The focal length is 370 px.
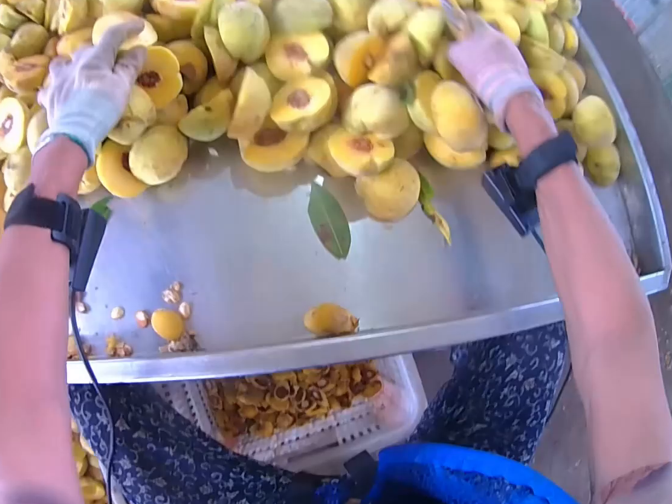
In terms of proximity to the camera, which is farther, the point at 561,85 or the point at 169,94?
the point at 561,85

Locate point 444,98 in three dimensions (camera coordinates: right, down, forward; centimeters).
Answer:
(10.4, -14.1, 31.3)

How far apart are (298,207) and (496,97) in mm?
235

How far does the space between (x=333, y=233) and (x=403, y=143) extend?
0.401 ft

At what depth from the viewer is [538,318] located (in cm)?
33.1

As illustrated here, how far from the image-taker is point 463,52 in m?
0.30

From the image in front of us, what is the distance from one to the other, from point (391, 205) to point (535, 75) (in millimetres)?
251

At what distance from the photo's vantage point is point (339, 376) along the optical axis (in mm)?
641

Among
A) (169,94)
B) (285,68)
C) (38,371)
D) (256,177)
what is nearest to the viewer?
(38,371)

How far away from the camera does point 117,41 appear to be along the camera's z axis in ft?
0.83

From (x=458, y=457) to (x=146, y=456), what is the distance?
0.30 m

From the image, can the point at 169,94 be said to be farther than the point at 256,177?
No

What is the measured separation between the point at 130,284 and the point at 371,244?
26.3cm

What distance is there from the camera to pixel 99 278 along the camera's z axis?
1.114 ft

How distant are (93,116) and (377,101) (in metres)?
0.25

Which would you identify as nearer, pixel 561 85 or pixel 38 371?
pixel 38 371

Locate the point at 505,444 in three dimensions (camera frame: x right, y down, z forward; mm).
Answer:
(186, 195, 323)

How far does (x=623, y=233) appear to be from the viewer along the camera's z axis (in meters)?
0.41

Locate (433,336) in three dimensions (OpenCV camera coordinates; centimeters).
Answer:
(8.6, 7.1, 30.9)

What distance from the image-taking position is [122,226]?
35.8 centimetres

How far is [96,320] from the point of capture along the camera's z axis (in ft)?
1.07

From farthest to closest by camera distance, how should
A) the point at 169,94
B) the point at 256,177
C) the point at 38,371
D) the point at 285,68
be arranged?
the point at 256,177 → the point at 285,68 → the point at 169,94 → the point at 38,371

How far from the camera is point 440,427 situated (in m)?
0.36
